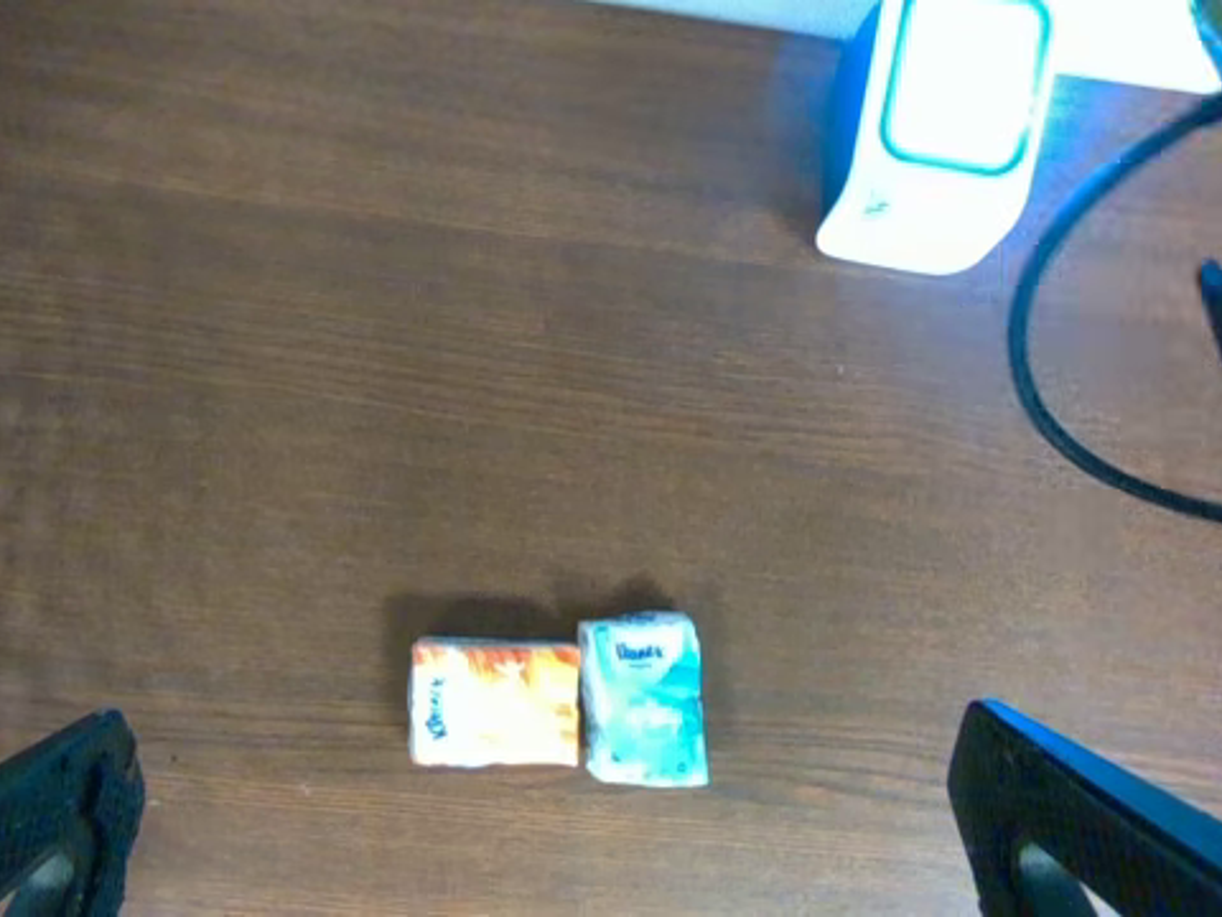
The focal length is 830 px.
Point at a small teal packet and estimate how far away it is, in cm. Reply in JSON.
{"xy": [640, 699], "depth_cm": 36.3}
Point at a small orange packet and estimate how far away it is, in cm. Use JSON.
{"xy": [497, 701], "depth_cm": 36.1}
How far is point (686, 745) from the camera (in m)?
0.362
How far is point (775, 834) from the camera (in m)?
0.390
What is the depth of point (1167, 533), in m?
0.440
